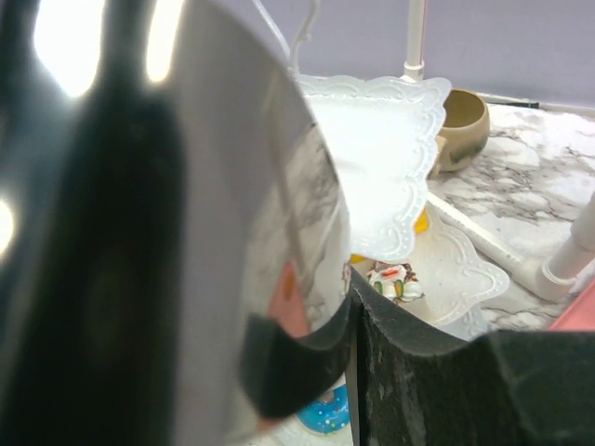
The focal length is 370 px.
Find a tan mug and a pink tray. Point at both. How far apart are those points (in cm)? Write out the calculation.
Tan mug: pixel (463, 135), depth ~ 45.2 cm
Pink tray: pixel (577, 318), depth ~ 37.3 cm
Offset across the image ~ 22.5 cm
Depth offset = 45.2 - 37.3 = 7.9 cm
Distance = sqrt(offset across the image**2 + depth offset**2) = sqrt(22.5**2 + 7.9**2) = 23.8 cm
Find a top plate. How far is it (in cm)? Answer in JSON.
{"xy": [381, 124], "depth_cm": 22.8}
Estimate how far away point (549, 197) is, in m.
0.469
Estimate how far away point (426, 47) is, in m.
0.599
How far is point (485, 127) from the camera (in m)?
0.462
